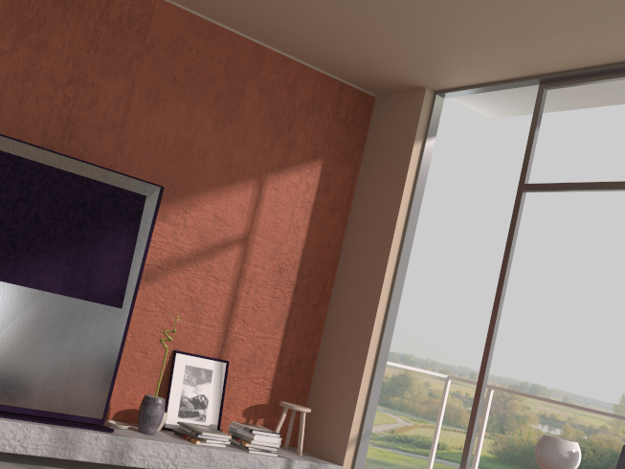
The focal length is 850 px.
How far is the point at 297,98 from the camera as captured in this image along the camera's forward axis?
6.50 metres

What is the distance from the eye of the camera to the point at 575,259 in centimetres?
2312

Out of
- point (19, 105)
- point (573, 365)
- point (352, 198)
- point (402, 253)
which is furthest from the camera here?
point (573, 365)

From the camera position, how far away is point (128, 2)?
5.67 m

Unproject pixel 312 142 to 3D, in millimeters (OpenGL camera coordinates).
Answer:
(-2, 714, -6602)

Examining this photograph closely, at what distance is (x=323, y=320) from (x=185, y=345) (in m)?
1.23

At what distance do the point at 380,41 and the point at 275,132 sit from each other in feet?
3.61

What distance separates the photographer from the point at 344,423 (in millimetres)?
6248

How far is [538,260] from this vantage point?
23.1 metres

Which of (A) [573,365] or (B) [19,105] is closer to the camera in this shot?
(B) [19,105]

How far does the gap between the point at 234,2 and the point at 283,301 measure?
2242 mm

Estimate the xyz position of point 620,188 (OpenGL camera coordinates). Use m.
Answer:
(1.81, 0.27, -5.09)

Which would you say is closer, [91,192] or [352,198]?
[91,192]

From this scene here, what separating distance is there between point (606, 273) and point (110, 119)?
19760 mm

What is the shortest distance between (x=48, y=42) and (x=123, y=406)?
246 centimetres

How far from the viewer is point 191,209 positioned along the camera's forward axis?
5995mm

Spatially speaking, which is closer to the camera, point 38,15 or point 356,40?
point 38,15

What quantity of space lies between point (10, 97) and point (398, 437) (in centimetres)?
1899

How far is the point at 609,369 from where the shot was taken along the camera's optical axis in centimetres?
2268

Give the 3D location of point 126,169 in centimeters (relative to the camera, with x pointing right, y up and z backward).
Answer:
(-126, 44, -569)

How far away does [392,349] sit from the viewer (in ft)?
75.4

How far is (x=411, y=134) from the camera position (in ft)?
21.3

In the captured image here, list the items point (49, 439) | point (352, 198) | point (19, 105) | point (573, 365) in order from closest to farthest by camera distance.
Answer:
1. point (49, 439)
2. point (19, 105)
3. point (352, 198)
4. point (573, 365)
